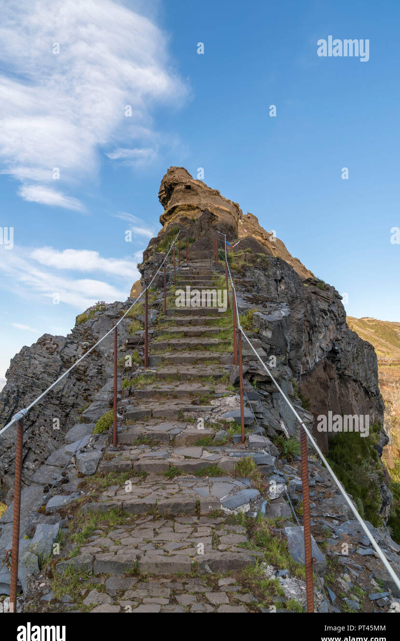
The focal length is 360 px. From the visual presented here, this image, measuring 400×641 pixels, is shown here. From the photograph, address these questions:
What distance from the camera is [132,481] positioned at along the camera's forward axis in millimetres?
4901

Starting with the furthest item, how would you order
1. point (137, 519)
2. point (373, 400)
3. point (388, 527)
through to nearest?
1. point (373, 400)
2. point (388, 527)
3. point (137, 519)

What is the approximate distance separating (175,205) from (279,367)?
17670 mm

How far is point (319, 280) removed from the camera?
853 inches

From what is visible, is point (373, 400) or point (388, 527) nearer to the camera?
point (388, 527)

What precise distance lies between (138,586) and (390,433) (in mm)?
44967

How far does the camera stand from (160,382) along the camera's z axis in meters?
7.55

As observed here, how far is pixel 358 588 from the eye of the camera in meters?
3.97

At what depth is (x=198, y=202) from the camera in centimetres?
2380

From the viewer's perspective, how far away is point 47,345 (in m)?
10.2

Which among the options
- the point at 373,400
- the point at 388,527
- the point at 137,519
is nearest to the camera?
the point at 137,519

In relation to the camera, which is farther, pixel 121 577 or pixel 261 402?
pixel 261 402

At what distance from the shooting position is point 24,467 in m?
7.81

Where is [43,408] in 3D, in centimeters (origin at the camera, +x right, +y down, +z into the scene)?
(-369, 207, 856)

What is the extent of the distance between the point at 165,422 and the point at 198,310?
17.9ft

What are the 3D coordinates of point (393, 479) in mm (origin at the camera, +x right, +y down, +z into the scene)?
(16849, 13758, 31479)

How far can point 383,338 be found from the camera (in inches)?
3052

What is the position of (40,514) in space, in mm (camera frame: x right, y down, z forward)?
(-1963, 2385, 4472)

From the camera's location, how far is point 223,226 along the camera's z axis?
21304 millimetres

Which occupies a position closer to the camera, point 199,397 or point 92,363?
point 199,397

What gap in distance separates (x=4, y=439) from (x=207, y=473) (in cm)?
557

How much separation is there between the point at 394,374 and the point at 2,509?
191 feet
